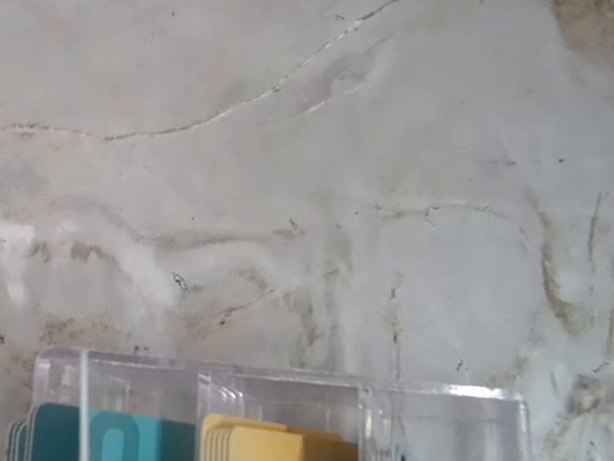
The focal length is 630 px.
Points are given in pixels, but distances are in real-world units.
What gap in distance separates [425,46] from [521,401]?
10.3 centimetres

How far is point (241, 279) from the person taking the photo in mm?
194

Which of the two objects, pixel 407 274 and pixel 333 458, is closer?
pixel 333 458

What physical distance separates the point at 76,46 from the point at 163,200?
0.060 metres

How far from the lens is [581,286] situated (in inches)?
8.31

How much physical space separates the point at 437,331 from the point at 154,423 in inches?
3.90

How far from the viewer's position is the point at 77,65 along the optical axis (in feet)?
0.671

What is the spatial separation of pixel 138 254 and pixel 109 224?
13mm

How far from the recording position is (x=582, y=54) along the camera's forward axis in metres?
0.233

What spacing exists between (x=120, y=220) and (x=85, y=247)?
1.4 centimetres

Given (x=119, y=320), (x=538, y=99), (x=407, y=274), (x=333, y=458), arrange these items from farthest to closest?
(x=538, y=99) → (x=407, y=274) → (x=119, y=320) → (x=333, y=458)

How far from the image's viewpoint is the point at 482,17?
0.232 m

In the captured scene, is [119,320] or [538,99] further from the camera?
[538,99]

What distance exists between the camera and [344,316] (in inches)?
7.72

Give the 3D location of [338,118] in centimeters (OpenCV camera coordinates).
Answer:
(0.7, -3.1, 21.4)

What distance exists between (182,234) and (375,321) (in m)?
0.060

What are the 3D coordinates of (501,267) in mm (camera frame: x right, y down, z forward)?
(50, 11, 209)

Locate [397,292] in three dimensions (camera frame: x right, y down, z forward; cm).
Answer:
(2.3, 1.8, 20.1)

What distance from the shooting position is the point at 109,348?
180 millimetres

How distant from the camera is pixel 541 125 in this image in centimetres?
22.4

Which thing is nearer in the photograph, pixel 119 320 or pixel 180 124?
pixel 119 320

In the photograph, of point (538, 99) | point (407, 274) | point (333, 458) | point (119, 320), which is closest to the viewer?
point (333, 458)

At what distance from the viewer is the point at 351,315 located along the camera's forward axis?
0.197 meters
